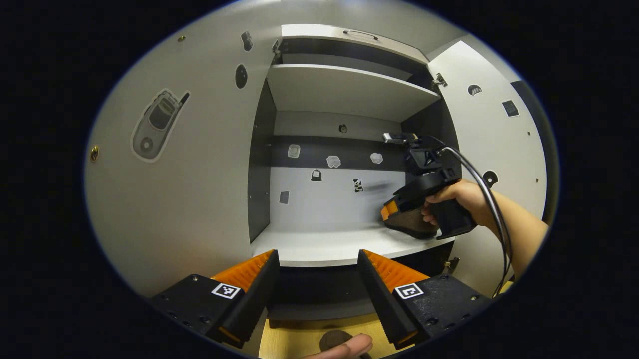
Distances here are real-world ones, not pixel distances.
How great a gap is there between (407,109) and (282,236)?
1.920ft

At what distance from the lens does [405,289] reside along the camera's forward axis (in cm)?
6.1

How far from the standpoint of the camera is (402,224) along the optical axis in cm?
35.7

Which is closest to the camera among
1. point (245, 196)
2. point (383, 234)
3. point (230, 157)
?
point (230, 157)

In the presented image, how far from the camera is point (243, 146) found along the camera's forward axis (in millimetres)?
197

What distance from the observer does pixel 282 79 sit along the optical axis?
31.3cm

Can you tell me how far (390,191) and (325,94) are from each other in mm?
425

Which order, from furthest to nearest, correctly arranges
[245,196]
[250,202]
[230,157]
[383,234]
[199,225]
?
[383,234] > [250,202] > [245,196] > [230,157] > [199,225]

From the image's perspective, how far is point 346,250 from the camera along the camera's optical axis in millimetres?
280

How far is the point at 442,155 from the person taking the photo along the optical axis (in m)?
0.34

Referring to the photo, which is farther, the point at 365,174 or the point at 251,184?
the point at 365,174

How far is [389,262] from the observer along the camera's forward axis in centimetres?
10.8

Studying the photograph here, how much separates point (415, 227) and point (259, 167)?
40.0 cm

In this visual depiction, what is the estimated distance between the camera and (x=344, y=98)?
0.41m

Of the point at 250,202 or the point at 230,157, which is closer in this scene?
the point at 230,157

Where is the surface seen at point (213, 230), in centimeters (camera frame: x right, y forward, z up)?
(-10.0, 12.2, -5.1)

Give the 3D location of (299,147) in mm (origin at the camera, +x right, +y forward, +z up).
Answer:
(-62, 495, 128)

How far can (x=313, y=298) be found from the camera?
0.31 m

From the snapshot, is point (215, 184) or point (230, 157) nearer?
point (215, 184)

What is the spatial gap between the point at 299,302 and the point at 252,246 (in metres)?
0.21

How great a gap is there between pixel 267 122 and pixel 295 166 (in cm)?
17.6

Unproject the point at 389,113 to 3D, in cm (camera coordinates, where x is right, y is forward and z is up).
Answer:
(25.2, 47.8, 27.9)

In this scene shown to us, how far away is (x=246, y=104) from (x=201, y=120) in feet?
0.37
